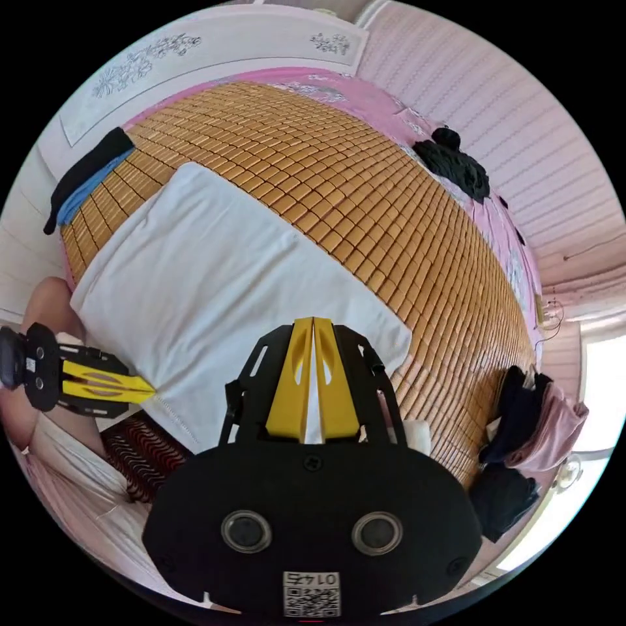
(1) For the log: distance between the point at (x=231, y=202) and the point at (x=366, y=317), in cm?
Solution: 28.8cm
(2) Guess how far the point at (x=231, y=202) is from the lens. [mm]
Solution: 244mm
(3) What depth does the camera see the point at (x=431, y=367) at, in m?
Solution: 0.307m
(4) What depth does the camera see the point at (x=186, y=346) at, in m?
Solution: 0.207m
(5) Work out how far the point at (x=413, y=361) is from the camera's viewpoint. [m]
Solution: 0.297m
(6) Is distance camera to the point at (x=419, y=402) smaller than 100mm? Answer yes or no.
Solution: No
